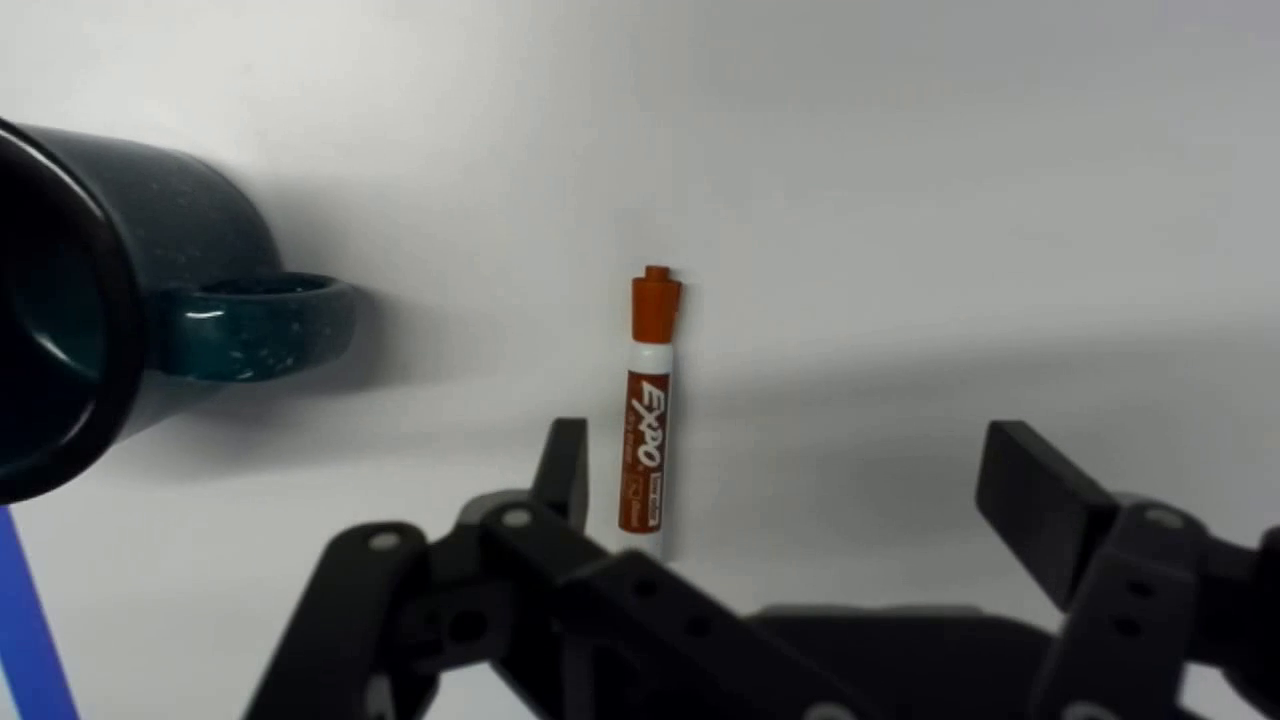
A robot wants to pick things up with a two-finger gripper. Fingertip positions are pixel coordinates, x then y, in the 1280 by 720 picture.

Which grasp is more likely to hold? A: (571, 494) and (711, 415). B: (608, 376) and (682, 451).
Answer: A

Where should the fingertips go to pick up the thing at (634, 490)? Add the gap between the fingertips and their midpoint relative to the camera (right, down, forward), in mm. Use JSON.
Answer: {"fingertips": [[598, 407], [693, 412]], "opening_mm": 38, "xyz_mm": [0, 18, 291]}

